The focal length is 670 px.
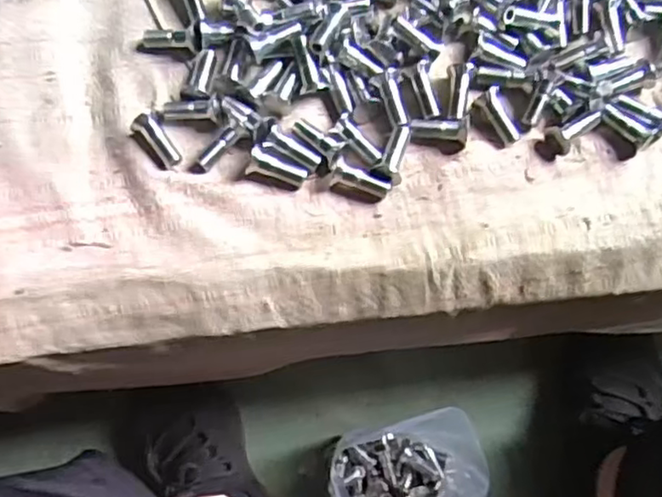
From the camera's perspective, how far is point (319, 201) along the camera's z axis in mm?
400

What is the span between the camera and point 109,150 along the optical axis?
412 mm

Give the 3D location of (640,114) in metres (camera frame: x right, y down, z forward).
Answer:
(0.191, -0.083, 0.410)

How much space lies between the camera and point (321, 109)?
0.42 m

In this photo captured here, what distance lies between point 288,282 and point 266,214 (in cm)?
4.3

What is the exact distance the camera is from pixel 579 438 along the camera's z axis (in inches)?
24.52

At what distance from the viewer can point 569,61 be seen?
426 mm

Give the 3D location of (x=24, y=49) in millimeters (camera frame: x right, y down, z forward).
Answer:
(-198, -128, 430)

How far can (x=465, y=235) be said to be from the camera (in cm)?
39.3

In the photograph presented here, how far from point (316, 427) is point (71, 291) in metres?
0.34

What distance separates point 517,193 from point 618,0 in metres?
0.15

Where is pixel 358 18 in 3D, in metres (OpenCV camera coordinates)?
(0.018, -0.147, 0.426)

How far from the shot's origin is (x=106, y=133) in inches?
16.40

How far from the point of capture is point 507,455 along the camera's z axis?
65.1cm

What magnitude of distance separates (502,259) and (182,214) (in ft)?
0.63

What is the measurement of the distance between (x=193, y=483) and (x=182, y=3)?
364 millimetres

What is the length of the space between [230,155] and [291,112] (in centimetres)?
4.8

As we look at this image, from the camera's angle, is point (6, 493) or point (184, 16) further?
point (184, 16)

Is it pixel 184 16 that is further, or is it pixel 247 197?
pixel 184 16

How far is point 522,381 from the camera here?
66.3cm
